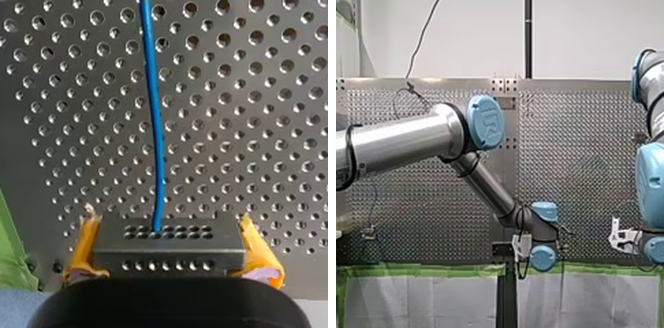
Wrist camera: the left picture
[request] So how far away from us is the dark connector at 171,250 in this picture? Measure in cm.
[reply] 11.0
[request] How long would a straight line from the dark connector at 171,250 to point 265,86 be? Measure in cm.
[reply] 19.9
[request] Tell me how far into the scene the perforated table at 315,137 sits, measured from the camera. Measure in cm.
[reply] 29.9
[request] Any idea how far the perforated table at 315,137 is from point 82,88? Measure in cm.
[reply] 17.1
